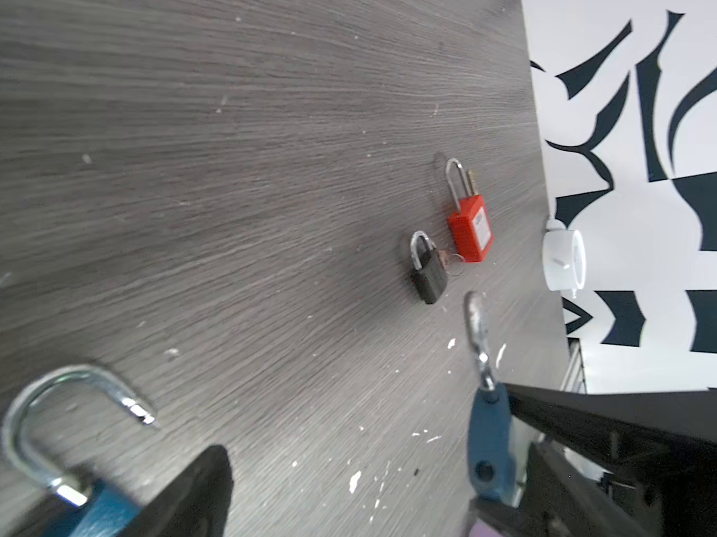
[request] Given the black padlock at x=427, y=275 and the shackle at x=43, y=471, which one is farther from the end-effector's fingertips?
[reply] The black padlock
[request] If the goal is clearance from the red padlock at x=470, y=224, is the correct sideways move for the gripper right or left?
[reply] Left
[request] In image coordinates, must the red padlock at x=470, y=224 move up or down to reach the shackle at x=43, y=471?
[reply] Down
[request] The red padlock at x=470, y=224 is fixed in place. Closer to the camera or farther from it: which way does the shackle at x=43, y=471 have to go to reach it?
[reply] Farther
